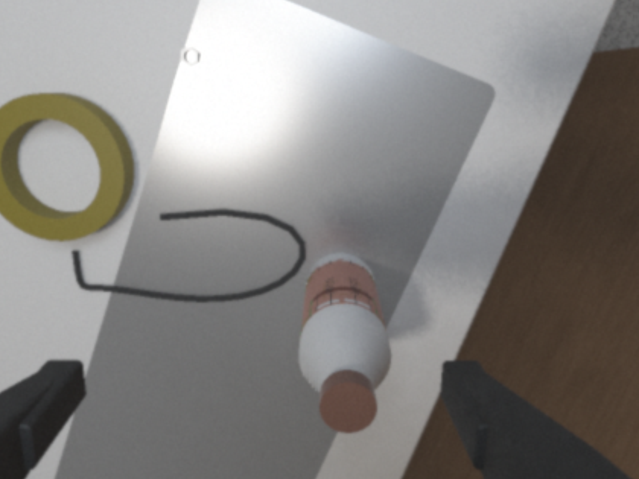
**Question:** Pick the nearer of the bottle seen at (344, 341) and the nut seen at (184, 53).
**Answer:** The bottle.

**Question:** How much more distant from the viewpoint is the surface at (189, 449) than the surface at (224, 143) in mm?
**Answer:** 78mm.

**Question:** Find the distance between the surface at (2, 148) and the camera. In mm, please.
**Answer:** 400mm.

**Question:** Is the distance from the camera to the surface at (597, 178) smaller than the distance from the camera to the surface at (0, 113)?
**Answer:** Nope.

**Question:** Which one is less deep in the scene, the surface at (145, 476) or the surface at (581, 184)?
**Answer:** The surface at (145, 476).

